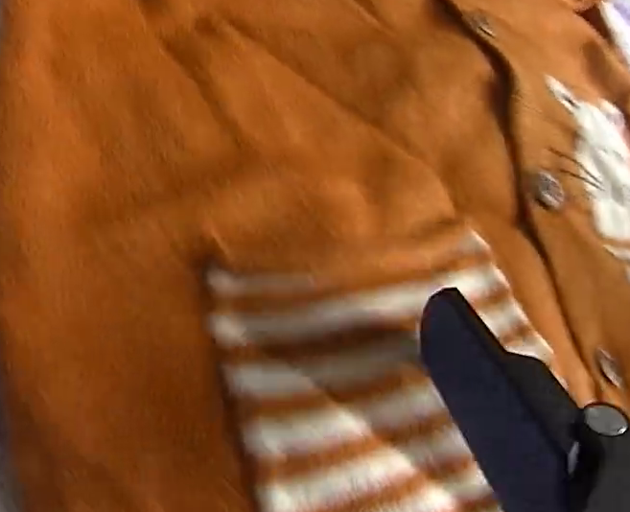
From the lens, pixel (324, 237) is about 13cm away.
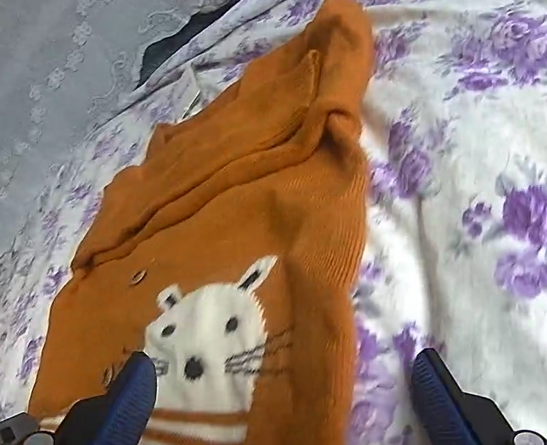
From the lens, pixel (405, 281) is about 13cm away.
